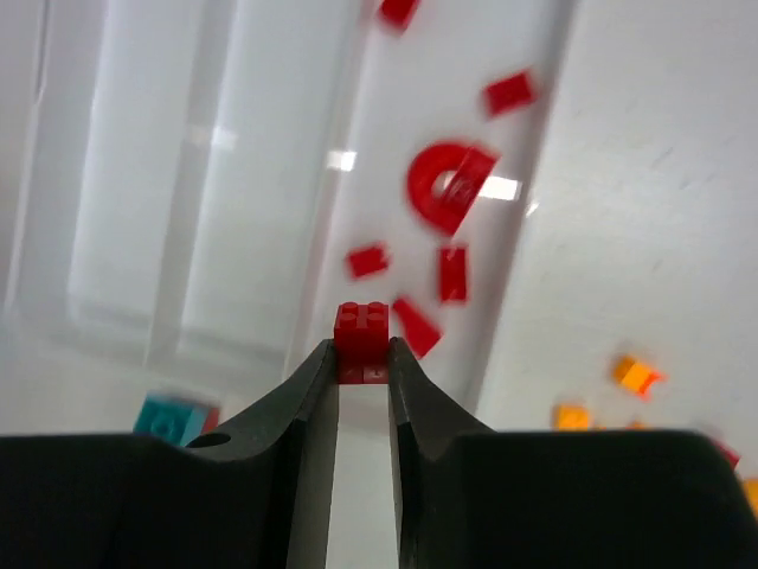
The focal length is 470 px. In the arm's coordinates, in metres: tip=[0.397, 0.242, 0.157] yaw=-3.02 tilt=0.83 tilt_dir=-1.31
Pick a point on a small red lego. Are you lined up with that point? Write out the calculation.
Small red lego: pixel (422, 334)
Where the gripper would land if lowered vertically: (405, 311)
Offset right in the picture ≈ 0.010 m
Offset up in the picture ≈ -0.012 m
Picture right, in the arm's axes = (cos(yaw), sin(yaw)) = (cos(-3.02), sin(-3.02)) = (-0.993, -0.121)
Picture up, in the arm's axes = (-sin(yaw), cos(yaw)) = (0.121, -0.993)
Move = offset right × picture right + offset up × picture up = 0.010 × (-0.993, -0.121) + (-0.012) × (0.121, -0.993) = (-0.011, 0.011) m
Goal = tip + move = (0.397, 0.242) + (-0.011, 0.011) = (0.386, 0.253) m
Length of the move = √((-0.011)² + 0.011²) = 0.016 m
Lined up (within 0.02 m)? 0.016 < 0.02, so yes
